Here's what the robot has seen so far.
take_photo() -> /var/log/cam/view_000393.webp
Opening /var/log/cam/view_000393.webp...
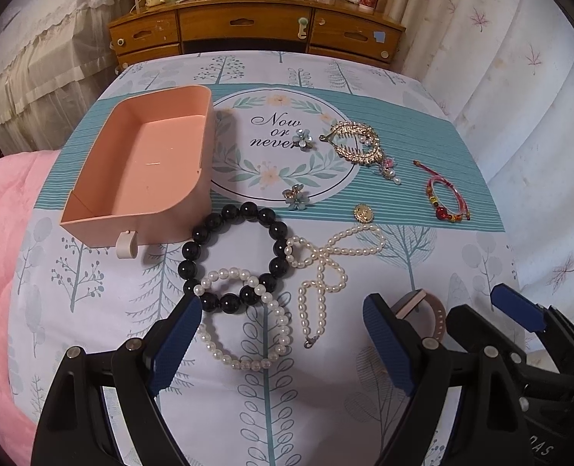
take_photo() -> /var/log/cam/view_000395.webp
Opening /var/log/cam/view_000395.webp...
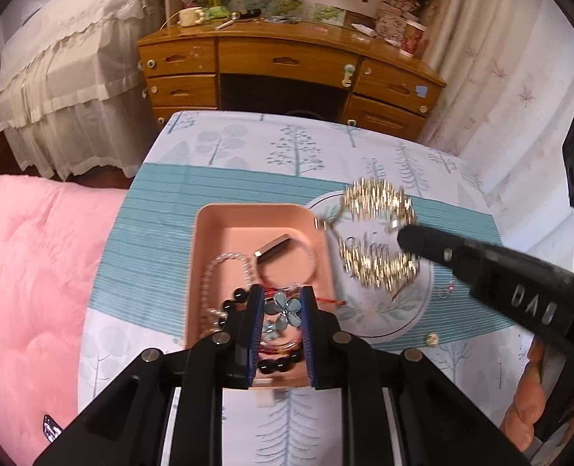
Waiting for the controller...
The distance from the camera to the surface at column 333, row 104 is 31.0 in.
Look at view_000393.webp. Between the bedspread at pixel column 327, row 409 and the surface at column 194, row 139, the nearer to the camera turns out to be the bedspread at pixel column 327, row 409.
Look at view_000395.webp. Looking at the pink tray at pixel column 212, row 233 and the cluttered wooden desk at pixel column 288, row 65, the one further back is the cluttered wooden desk.
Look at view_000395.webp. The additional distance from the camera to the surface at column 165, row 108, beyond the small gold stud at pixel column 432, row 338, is 23.7 in.
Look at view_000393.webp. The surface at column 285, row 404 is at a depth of 5.4 in.
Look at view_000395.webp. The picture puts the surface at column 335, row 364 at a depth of 2.8 in.
